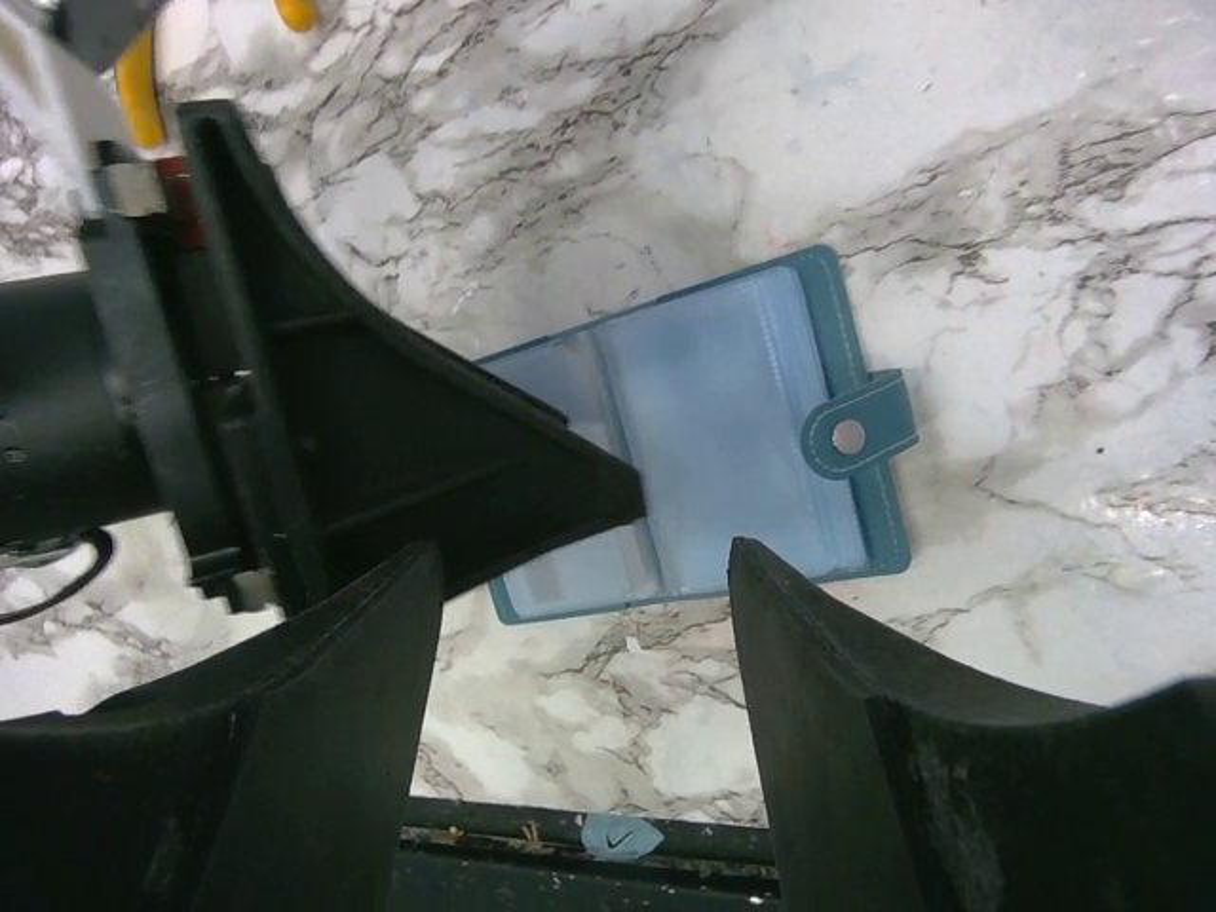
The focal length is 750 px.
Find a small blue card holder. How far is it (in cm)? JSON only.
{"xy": [732, 388], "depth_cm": 24.1}
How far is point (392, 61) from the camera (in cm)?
27.7
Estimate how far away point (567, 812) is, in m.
0.316
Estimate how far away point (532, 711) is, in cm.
30.8
